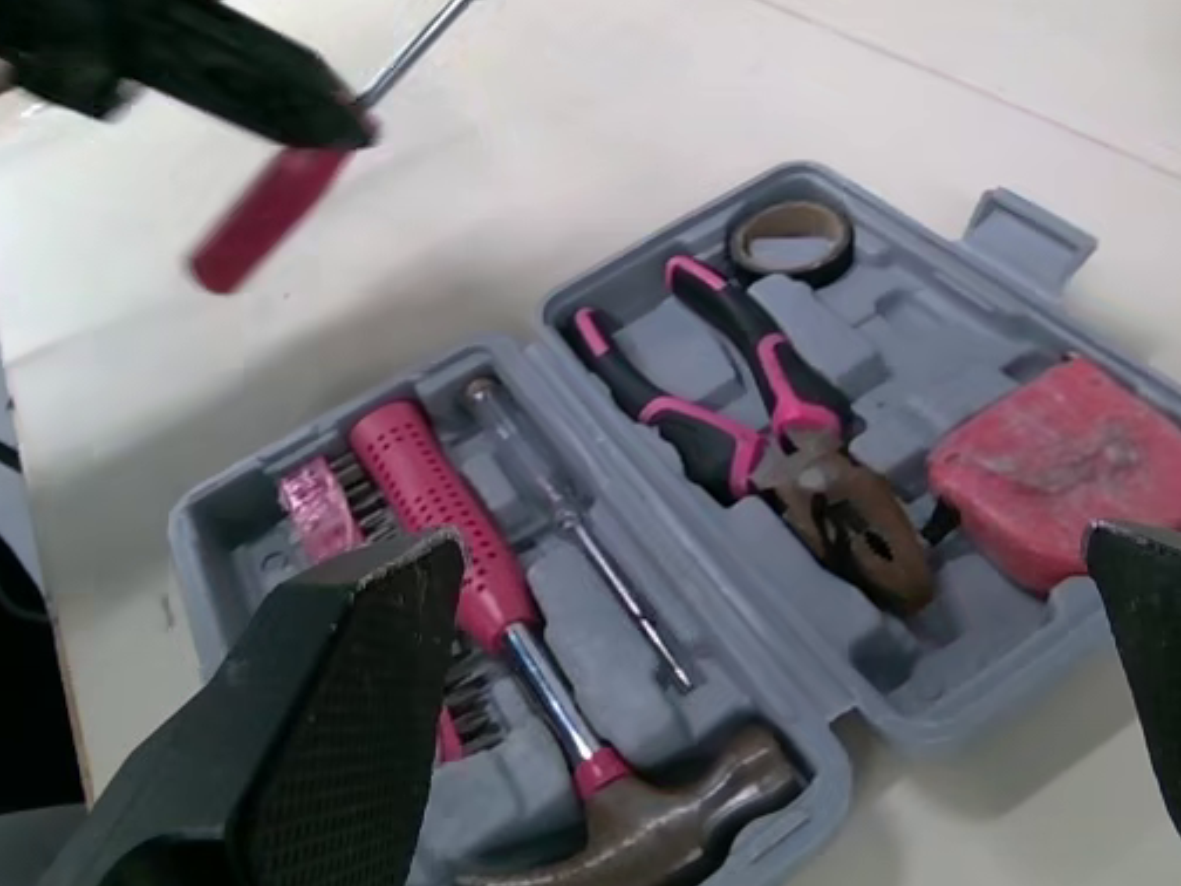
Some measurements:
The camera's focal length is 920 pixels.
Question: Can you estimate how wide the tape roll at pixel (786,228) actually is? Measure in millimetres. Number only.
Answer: 43

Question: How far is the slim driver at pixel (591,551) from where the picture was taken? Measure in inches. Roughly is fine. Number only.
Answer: 10

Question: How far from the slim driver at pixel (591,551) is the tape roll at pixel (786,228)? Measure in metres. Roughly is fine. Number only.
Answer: 0.15

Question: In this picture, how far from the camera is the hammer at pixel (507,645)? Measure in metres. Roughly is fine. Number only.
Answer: 0.23

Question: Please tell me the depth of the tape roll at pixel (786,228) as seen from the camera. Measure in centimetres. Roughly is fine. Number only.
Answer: 32

